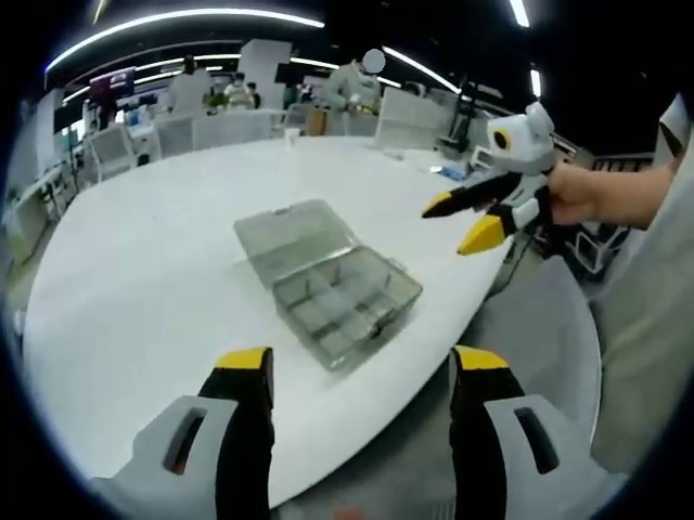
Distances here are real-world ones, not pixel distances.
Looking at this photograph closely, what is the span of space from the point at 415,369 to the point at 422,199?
559 mm

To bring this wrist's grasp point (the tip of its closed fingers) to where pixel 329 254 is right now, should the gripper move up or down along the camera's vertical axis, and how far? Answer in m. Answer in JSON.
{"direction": "up", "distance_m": 0.047}

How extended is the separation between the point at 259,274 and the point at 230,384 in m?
0.222

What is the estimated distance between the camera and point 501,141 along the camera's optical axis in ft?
0.652

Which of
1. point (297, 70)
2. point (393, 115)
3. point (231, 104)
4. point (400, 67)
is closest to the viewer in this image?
point (393, 115)

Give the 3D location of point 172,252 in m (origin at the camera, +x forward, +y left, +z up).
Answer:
(0.317, 0.332, -0.003)

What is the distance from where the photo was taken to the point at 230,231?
39.9 centimetres

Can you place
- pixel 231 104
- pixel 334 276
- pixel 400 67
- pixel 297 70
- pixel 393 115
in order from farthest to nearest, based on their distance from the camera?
pixel 400 67 → pixel 297 70 → pixel 231 104 → pixel 393 115 → pixel 334 276

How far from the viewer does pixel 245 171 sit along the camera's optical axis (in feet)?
2.158

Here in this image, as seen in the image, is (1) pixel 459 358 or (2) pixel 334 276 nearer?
(1) pixel 459 358

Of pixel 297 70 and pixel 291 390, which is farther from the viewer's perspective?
pixel 297 70

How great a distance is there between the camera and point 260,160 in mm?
761

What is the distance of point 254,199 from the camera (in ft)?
1.670

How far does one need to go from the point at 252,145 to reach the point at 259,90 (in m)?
3.512

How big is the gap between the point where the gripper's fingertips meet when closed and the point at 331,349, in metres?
0.139

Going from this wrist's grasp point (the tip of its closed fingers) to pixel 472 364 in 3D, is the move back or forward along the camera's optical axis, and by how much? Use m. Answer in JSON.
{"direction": "back", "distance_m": 0.040}

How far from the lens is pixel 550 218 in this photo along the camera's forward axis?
202 millimetres

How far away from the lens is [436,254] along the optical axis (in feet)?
1.512

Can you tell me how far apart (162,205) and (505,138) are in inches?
27.79

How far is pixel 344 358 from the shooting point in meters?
0.246

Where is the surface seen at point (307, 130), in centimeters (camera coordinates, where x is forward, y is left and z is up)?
(282.9, 68.6, 167.8)

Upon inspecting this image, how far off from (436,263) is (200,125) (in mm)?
1184

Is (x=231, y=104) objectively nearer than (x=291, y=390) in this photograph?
No

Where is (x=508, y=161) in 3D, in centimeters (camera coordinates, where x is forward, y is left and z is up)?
(20.9, -17.4, 10.3)

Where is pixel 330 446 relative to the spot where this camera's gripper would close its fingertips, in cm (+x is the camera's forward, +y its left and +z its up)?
(3.7, 2.3, -13.9)

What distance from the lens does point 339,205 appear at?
0.554 meters

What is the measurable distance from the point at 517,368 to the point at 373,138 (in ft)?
5.539
